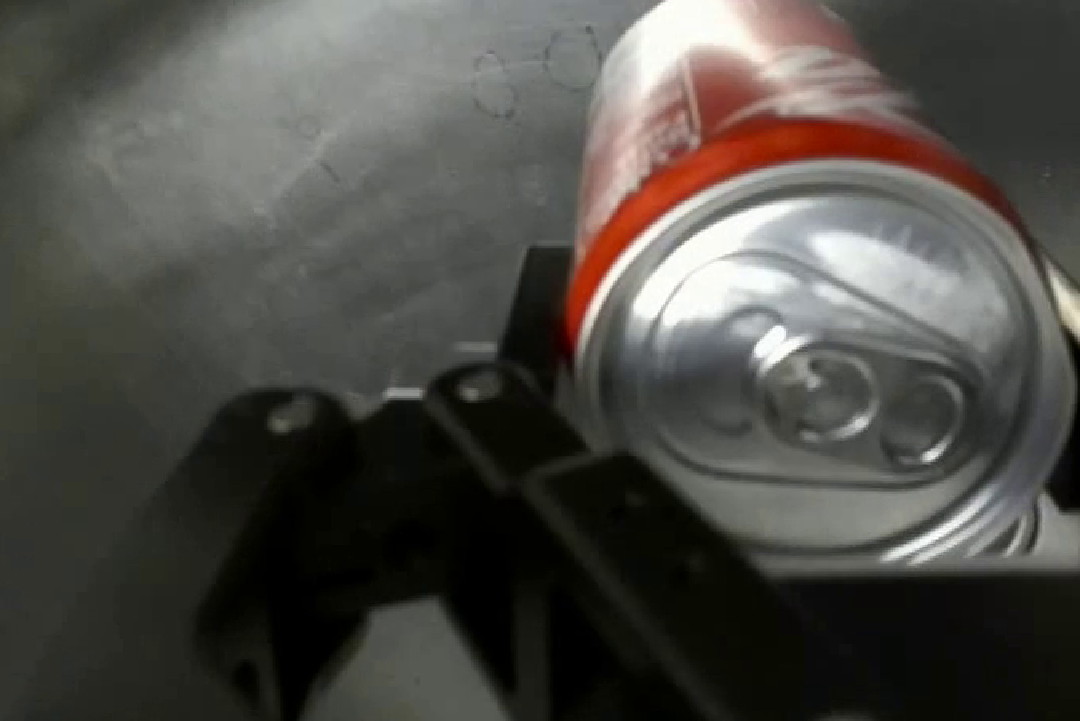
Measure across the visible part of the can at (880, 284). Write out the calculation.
Real size ≈ 5.5 cm
Edge pixels: (576, 248), (1053, 306)
Size in pixels = √((1053 - 576)² + (306 - 248)²) = 481 px
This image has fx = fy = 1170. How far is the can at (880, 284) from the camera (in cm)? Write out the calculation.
Distance from the camera = focal length · real size / size in pixels = 1170 · 5.5 / 481 = 13.4 cm
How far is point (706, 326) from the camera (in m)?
0.14
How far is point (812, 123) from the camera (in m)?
0.14
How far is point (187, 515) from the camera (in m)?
0.10
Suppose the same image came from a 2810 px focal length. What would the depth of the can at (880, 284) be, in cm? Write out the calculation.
Distance from the camera = focal length · real size / size in pixels = 2810 · 5.5 / 481 = 32.1 cm
